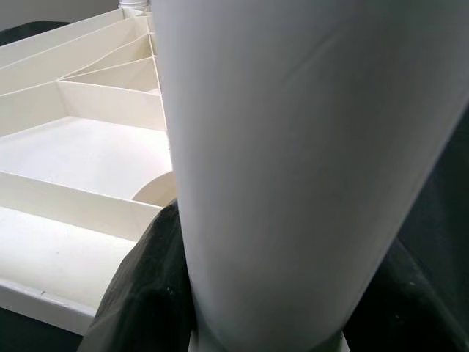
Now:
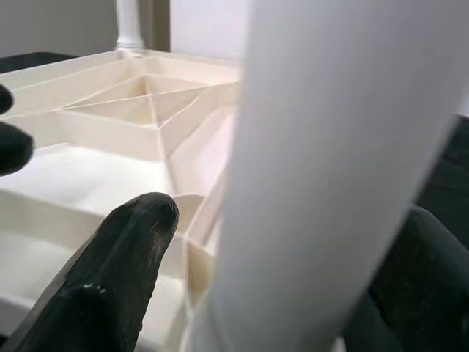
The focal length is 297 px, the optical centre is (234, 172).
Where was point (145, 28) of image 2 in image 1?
out of view
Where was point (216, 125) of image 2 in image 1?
hidden
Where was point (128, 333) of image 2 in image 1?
on the gripper
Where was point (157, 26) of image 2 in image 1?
out of view
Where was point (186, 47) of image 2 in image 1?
out of view
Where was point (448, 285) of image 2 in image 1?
on the gripper
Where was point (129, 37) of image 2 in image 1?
out of view
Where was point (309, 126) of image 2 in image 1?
out of view
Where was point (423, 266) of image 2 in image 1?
on the gripper
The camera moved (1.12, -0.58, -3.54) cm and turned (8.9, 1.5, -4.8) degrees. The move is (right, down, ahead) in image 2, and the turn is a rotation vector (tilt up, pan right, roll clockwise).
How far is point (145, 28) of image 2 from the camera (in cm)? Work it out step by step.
In image 1: out of view, so can't triangulate
Depth by eye ≈ 48.5 cm
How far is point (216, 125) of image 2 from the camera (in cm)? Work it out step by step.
In image 1: hidden, so can't triangulate
Depth by eye ≈ 34.3 cm
